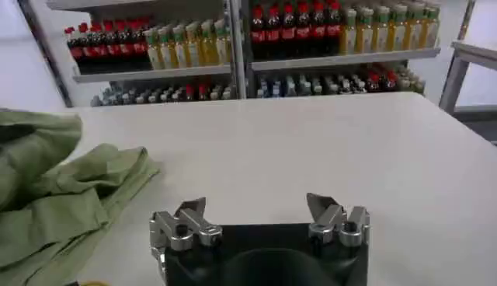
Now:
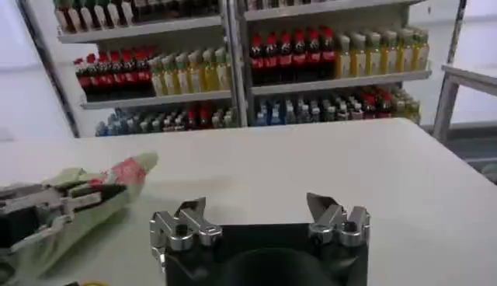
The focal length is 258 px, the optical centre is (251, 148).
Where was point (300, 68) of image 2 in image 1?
[302, 43]
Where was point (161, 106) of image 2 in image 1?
[158, 81]
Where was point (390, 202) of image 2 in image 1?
[399, 179]
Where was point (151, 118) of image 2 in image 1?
[148, 93]
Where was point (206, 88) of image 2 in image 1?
[205, 62]
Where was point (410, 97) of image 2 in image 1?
[415, 76]
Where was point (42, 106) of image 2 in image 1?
[34, 78]
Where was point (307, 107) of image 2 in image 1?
[309, 85]
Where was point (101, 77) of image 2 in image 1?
[94, 48]
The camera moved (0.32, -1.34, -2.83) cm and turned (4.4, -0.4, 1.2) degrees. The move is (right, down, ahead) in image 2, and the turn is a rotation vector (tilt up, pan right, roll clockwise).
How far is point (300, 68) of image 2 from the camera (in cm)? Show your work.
Match in image 1: (302, 43)
Lens distortion: small
Without the rotation = (302, 43) rotated by (-4.4, 0.4, -1.2) degrees = (300, 64)
Shift in y = 64 - 68 = -4 px, too small to triangulate
Estimated depth: about 131.4 cm
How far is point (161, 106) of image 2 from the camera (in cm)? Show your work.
Match in image 1: (158, 81)
Lens distortion: small
Without the rotation = (158, 81) rotated by (-4.4, 0.4, -1.2) degrees = (160, 104)
Shift in y = 104 - 106 = -2 px, too small to triangulate
Estimated depth: about 165.8 cm
